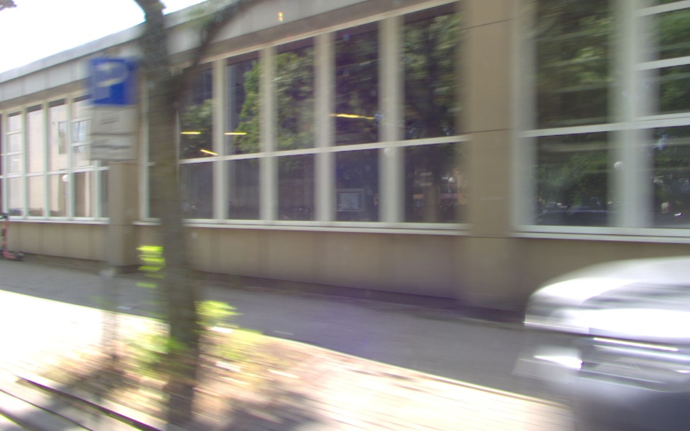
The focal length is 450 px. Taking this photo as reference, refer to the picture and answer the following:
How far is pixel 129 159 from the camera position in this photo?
378 cm

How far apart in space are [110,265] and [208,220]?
3.25m

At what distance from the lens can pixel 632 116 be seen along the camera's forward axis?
5.08m

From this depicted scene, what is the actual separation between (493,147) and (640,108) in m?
1.61

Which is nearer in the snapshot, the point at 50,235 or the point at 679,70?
the point at 679,70

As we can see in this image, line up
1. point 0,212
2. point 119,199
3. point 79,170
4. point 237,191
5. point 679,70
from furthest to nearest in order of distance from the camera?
point 0,212 → point 79,170 → point 119,199 → point 237,191 → point 679,70

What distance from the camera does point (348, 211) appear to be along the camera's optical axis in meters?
8.33

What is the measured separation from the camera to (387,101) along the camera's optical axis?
6588mm

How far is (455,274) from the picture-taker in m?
6.00

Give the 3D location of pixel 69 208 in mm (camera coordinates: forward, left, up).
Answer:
(10976, 6940, 171)

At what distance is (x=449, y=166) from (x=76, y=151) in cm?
956

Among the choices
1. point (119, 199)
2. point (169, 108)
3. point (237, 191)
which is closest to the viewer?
point (169, 108)

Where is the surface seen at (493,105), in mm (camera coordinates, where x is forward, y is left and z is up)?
(5352, -1778, 1264)

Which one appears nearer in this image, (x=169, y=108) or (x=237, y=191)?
(x=169, y=108)

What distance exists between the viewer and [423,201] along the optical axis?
316 inches

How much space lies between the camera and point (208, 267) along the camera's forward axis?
328 inches

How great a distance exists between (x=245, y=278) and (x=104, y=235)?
14.4 ft

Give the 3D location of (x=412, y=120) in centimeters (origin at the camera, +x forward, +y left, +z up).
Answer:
(2364, -356, 485)

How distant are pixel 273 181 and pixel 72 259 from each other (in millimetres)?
6559

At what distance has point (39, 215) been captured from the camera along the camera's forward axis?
11.9 meters

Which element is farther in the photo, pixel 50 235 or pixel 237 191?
pixel 50 235

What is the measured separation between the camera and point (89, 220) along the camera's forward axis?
414 inches

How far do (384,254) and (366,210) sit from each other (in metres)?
1.27
